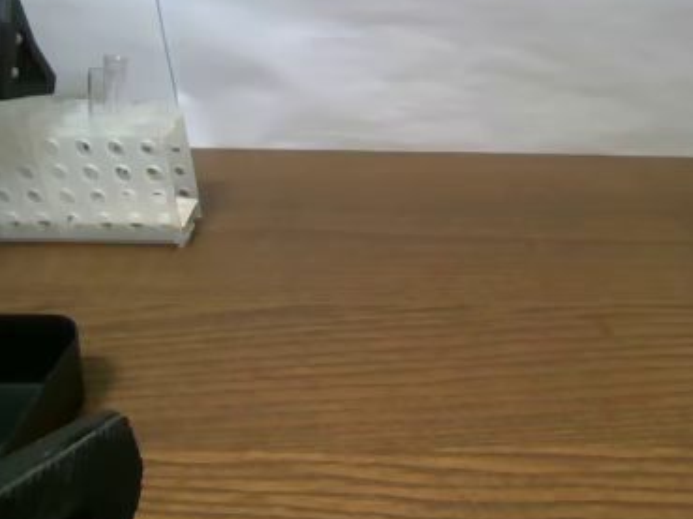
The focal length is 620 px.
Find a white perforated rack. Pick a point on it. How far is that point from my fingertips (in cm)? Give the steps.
Where the fingertips would meet: at (433, 449), depth ≈ 9.9 cm
White perforated rack: at (32, 171), depth ≈ 42.9 cm
Forward = object depth − fingertip depth = 42.9 − 9.9 = 33.0 cm
Right of the fingertips ≈ -28.1 cm
Down from the fingertips ≈ -9.3 cm
Total distance = √(forward² + right² + down²) = √(33.0² + (-28.1)² + (-9.3)²) = 44.3 cm
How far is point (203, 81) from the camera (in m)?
0.586
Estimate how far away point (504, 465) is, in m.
0.307
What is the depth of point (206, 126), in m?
0.609
